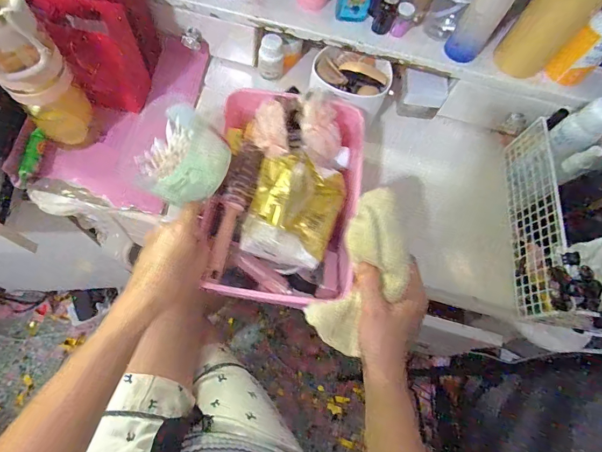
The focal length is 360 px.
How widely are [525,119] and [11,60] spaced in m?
0.667

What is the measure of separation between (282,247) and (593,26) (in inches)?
16.88

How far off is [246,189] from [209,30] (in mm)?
283

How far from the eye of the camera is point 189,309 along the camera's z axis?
0.589 metres

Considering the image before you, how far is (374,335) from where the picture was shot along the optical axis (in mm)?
371

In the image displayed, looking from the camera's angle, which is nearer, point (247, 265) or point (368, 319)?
point (368, 319)

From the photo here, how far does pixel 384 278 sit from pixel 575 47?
0.367m

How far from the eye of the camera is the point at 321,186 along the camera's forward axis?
0.433 m

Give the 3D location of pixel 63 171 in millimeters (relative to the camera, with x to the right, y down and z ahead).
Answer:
(-345, -79, 490)

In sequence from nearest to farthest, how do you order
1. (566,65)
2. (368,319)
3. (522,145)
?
(368,319) → (566,65) → (522,145)

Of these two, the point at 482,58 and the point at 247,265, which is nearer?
the point at 247,265

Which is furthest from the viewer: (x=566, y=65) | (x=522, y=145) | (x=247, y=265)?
(x=522, y=145)

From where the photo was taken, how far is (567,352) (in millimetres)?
523

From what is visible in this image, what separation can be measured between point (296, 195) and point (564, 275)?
30.1 cm

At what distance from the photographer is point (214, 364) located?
577 mm

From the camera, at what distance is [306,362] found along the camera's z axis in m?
0.589

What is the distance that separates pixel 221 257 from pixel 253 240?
64mm

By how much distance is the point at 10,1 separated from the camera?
0.334 m

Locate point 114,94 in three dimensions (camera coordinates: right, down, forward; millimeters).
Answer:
(-286, -200, 526)

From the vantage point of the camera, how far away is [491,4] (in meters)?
0.459

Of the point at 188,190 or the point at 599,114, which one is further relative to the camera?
the point at 599,114

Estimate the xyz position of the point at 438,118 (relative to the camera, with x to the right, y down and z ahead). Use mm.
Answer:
(208, -165, 596)

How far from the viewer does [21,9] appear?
13.25 inches
